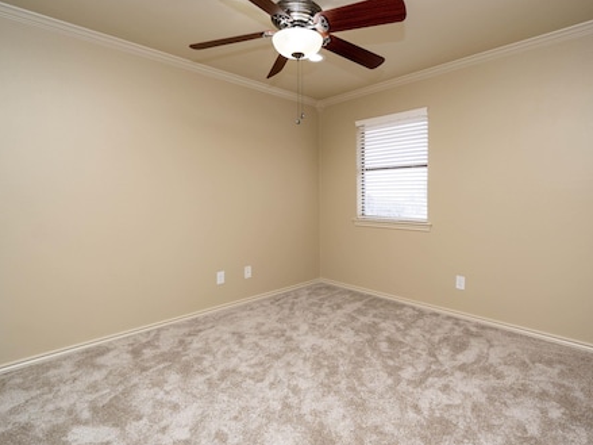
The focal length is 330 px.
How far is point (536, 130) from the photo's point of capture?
262cm

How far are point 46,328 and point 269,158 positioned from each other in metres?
2.55

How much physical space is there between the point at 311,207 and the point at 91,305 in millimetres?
2635

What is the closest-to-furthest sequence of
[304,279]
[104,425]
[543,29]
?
[104,425] < [543,29] < [304,279]

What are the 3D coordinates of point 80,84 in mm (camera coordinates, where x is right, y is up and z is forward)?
(-1699, 1106, 2626)

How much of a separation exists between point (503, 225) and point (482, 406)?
5.33 ft

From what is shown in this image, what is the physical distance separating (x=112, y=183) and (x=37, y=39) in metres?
1.14

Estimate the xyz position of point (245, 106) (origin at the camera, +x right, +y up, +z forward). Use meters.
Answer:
(-0.57, 1.33, 3.67)

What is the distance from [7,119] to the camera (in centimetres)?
235

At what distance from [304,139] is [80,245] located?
273cm

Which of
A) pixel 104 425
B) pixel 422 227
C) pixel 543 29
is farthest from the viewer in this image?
pixel 422 227

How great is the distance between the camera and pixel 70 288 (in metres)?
2.70

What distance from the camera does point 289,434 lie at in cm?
176

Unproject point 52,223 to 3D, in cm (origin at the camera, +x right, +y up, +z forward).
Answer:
(-183, 1, 259)

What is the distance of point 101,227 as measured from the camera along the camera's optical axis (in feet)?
9.26

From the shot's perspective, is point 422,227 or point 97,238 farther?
point 422,227

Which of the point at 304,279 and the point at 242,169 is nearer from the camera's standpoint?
the point at 242,169

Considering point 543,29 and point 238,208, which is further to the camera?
point 238,208

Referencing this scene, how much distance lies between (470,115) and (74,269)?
368cm

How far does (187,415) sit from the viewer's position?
6.33 ft

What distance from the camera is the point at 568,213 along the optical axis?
2.52 meters

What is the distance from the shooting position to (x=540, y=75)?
2565 millimetres

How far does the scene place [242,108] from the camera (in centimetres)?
365
